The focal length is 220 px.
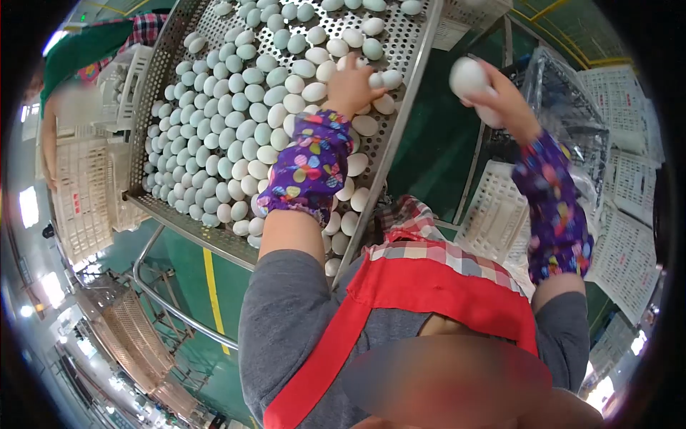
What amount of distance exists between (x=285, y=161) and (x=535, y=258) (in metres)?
0.428

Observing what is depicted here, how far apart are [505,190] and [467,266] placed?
1.197ft

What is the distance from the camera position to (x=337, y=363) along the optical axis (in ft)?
0.500

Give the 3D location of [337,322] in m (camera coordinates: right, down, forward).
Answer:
(0.000, 0.091, 0.177)

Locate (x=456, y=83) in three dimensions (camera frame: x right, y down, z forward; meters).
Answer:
(0.154, -0.174, 0.212)

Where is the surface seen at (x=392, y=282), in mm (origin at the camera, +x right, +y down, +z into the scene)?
(60, 69, 223)

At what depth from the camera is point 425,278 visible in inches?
8.82

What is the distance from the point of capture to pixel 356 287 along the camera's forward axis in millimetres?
213

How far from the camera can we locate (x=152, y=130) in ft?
1.664

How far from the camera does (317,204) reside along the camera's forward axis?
0.326 meters

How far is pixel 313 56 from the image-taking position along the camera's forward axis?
412mm

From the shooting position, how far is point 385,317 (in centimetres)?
19.3

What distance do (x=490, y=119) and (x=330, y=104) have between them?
0.865ft

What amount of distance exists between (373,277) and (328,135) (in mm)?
216

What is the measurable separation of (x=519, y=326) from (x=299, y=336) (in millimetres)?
232

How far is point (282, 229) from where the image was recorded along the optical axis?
0.269 m

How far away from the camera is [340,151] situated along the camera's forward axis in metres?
0.340

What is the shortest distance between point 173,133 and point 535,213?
888 mm
